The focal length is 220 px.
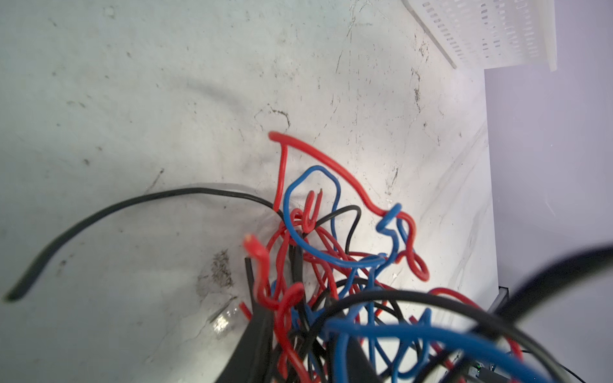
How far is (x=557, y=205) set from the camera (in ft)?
1.53

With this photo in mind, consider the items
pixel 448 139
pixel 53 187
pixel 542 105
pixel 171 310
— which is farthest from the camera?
pixel 542 105

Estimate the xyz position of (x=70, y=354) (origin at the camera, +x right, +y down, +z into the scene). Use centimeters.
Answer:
(-8.5, 5.5, 7.7)

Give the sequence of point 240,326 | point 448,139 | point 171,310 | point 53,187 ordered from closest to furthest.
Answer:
1. point 53,187
2. point 171,310
3. point 240,326
4. point 448,139

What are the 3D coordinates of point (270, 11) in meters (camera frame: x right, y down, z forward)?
(-0.023, -0.107, 0.136)

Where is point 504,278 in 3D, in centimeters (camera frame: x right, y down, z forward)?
(46.9, 19.1, 53.5)

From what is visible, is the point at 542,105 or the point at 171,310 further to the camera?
the point at 542,105

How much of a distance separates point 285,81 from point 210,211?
0.09 m

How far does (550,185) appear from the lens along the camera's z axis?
0.47 meters

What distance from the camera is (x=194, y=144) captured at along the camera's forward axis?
0.345 feet

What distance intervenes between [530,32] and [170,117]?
361mm

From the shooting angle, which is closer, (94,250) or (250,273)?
(94,250)

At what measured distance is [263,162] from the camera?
129 millimetres

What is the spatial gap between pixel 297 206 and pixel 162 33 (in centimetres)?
10.9

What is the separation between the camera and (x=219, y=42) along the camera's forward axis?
115 mm

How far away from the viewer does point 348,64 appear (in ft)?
0.60

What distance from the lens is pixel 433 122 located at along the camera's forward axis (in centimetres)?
29.7

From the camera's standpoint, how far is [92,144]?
0.268ft

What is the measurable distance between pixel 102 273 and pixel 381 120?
0.22 meters

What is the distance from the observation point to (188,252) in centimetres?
10.2

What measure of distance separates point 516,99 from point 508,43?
31.4cm

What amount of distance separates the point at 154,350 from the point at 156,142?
3.31 inches

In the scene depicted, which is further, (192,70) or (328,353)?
(192,70)
